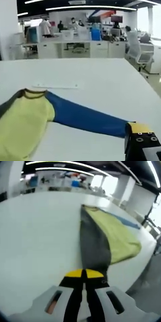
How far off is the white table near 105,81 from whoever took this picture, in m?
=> About 0.73 meters.
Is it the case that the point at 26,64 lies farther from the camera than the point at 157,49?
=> No.
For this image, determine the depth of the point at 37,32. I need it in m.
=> About 2.23 meters.
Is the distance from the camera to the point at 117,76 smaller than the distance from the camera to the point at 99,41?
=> Yes.
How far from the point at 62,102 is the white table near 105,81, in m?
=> About 0.33 meters.
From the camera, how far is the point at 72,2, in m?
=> About 5.29 meters.
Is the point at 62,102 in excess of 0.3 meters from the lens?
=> Yes.
